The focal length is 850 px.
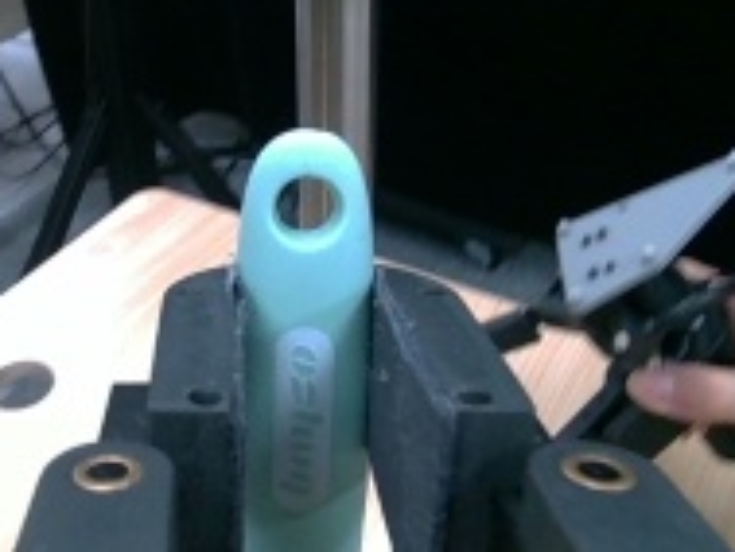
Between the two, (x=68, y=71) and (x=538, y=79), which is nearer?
(x=538, y=79)

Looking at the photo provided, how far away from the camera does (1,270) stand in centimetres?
157.0

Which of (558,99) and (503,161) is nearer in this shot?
(558,99)

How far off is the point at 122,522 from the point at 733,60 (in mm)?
1424

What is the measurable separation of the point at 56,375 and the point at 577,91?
1.096m

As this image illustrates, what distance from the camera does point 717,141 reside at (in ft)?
4.664

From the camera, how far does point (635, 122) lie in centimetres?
144.4

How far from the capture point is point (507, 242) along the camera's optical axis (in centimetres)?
165.3

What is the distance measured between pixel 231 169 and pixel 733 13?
3.352ft

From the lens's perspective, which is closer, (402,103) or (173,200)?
(173,200)

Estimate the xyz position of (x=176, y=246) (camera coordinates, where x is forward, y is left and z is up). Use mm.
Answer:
(685, 158, 24)

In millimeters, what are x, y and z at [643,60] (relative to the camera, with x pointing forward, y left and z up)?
(1380, -410, 328)

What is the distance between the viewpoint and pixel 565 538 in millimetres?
66

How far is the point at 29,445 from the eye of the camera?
1.689ft

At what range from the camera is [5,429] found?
0.523 meters

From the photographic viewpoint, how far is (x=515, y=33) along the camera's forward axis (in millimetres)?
1418

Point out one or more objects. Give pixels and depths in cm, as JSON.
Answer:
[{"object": "teal spatula", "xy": [301, 410], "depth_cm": 10.7}]
